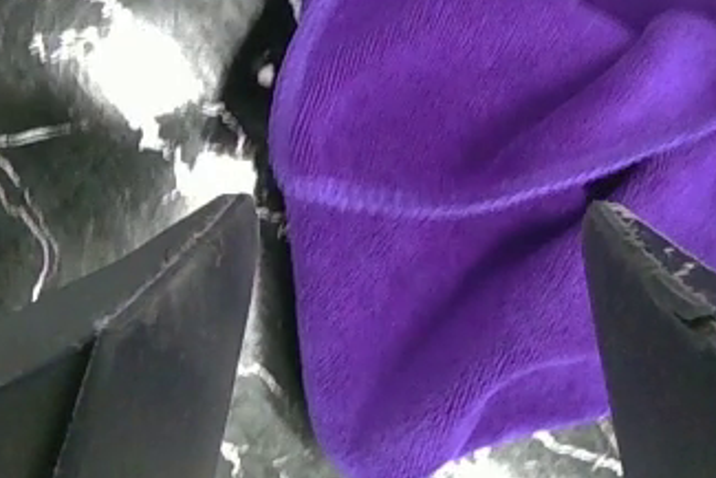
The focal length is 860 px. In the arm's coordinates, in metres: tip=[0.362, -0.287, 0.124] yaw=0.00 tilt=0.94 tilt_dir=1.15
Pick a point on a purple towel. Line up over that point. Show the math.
Purple towel: pixel (483, 84)
Where the gripper would land: (274, 182)
Gap right in the image ≈ 0.056 m
Gap up in the image ≈ 0.025 m
Image right, in the arm's axes = (cos(yaw), sin(yaw)) = (cos(0.00), sin(0.00)) = (1.000, 0.000)
Image up, in the arm's axes = (-sin(yaw), cos(yaw)) = (0.000, 1.000)
Move = gap right * image right + gap up * image up = 0.056 * (1.000, 0.000) + 0.025 * (0.000, 1.000) = (0.056, 0.025) m
Target = tip + move = (0.362, -0.287) + (0.056, 0.025) = (0.418, -0.262) m
Distance to move = sqrt(0.056^2 + 0.025^2) = 0.061 m
Lined up before the move (within 0.02 m)? 0.061 >= 0.02, so no
